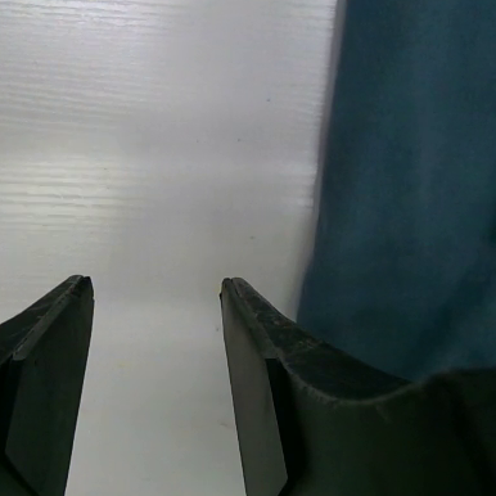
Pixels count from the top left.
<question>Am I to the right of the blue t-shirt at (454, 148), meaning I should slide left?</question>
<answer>no</answer>
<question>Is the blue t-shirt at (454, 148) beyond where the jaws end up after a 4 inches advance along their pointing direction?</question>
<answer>no</answer>
